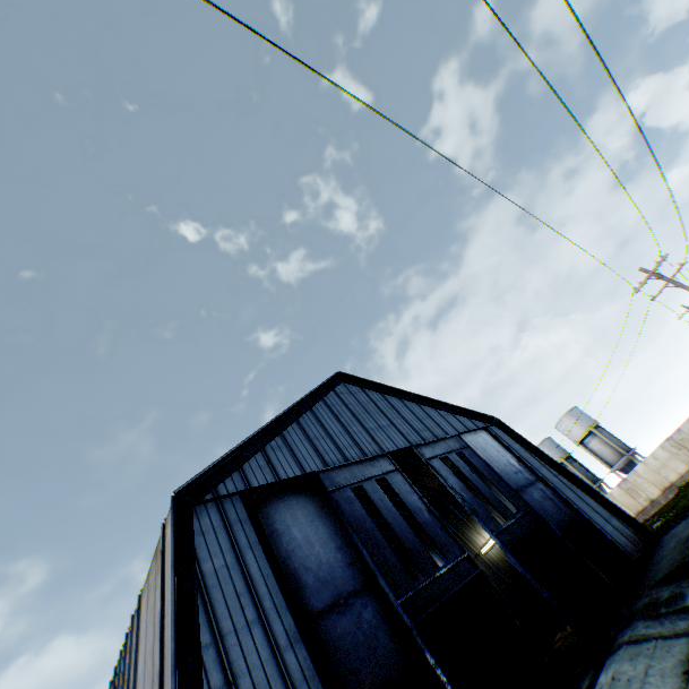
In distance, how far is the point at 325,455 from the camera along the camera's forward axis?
16719 mm

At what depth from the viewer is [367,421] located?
2046 cm

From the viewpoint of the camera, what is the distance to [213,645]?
9181mm

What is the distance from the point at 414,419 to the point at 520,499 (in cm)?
706

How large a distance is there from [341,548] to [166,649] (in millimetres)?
6190

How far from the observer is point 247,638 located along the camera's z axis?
31.5 feet

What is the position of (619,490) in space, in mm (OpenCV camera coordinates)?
(29602, 16067, 39508)

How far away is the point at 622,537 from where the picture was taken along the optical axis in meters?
21.4

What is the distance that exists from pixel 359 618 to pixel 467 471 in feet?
35.1

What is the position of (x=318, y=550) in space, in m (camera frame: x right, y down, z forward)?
(-0.94, 7.57, 13.14)

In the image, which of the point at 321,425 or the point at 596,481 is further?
the point at 596,481

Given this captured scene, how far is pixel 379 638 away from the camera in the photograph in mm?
11490

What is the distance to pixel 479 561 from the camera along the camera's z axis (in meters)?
29.2

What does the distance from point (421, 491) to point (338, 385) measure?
14.1m

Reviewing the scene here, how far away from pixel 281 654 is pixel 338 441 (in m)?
9.06

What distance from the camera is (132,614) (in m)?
14.4

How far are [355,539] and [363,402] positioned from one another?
9379 millimetres

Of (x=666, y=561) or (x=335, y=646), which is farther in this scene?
(x=666, y=561)

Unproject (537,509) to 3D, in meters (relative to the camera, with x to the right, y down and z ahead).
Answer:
(10.66, 9.28, 20.16)

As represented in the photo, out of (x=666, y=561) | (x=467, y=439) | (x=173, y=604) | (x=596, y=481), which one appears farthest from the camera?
(x=596, y=481)

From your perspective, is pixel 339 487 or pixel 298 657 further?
pixel 339 487

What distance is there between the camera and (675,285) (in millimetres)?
18807

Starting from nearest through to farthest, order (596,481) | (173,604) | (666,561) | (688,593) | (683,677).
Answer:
(173,604)
(683,677)
(688,593)
(666,561)
(596,481)
